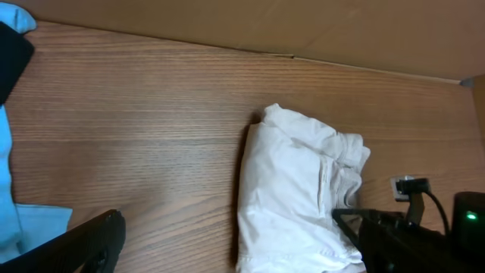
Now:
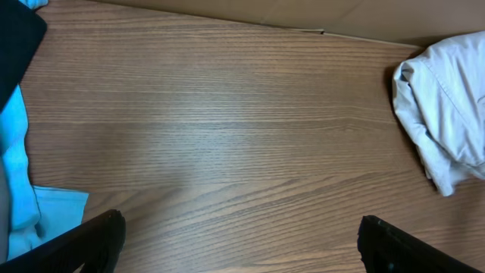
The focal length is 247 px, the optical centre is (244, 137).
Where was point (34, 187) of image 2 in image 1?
[16, 205]
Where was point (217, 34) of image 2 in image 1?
[196, 58]
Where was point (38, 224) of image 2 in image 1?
[20, 242]
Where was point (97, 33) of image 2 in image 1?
[83, 56]
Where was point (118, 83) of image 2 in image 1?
[103, 103]
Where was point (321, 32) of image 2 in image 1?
[291, 57]
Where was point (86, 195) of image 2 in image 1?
[70, 211]
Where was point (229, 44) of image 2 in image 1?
[208, 67]
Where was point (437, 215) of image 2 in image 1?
hidden
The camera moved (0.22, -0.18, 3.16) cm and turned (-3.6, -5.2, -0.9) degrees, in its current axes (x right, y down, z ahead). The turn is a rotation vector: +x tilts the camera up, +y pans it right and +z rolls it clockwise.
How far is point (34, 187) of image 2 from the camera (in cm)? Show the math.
In image 1: (16, 205)
Lens distortion: small
Corrected for the turn = (16, 205) rotated by (3.6, 5.2, 0.9) degrees = (56, 181)
Disparity in x = 56 - 34 = 22 px
Pixels from centre = 56 - 244 = -188 px
Depth = (focal length × move right - pixels from centre × move ahead) / disparity = (247 × 0.22 - (-188) × 3.16) / 22 = (54.34 - (-594.08)) / 22 = 648.42 / 22 = 29.5 cm
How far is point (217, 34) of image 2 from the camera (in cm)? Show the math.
In image 1: (196, 58)
Lens distortion: small
Corrected for the turn = (196, 58) rotated by (3.6, 5.2, 0.9) degrees = (219, 41)
Disparity in y = 41 - 34 = 7 px, too small to triangulate
Depth by eye ≈ 38.3 cm
